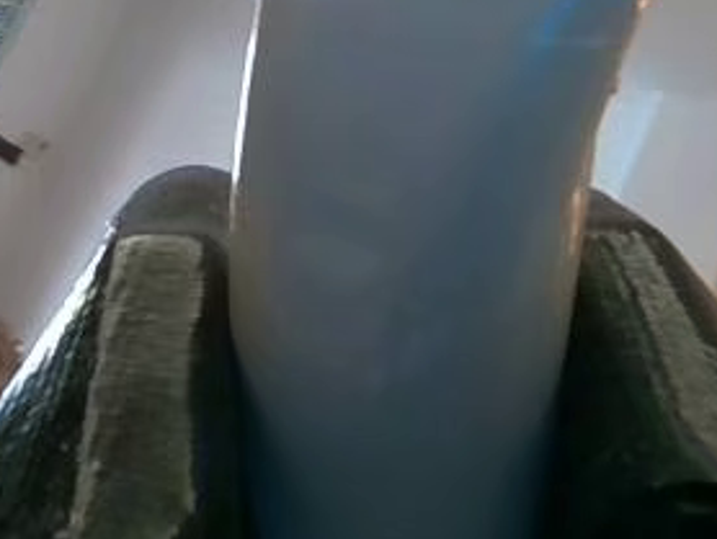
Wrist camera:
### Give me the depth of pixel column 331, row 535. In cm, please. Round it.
7 centimetres

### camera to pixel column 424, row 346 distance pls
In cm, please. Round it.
6 centimetres

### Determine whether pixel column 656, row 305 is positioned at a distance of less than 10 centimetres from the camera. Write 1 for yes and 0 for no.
1

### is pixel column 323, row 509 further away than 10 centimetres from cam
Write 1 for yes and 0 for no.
0

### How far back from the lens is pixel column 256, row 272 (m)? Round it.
0.06 metres

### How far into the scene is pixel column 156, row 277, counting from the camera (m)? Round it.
0.06 metres

